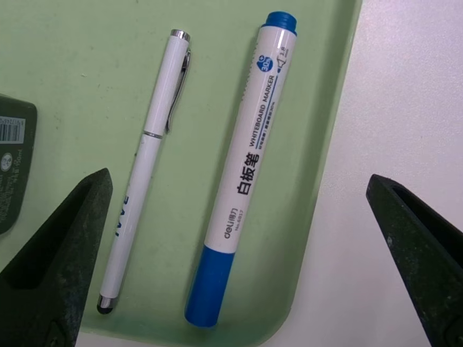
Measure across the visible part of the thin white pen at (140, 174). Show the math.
Physical size ~ 13.7 cm
Endpoints: (99, 312), (184, 31)
Size in the image = sqrt((184 - 99)**2 + (312 - 31)**2) = 294 px
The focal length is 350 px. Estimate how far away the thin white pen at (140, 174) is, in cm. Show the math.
Depth = focal length * physical size / size in the image = 350 * 13.7 / 294 = 16.3 cm
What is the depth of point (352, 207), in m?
0.169
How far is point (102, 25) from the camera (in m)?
0.155
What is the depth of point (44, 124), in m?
0.161
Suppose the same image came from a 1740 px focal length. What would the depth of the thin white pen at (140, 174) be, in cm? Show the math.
Depth = focal length * physical size / size in the image = 1740 * 13.7 / 294 = 81.1 cm
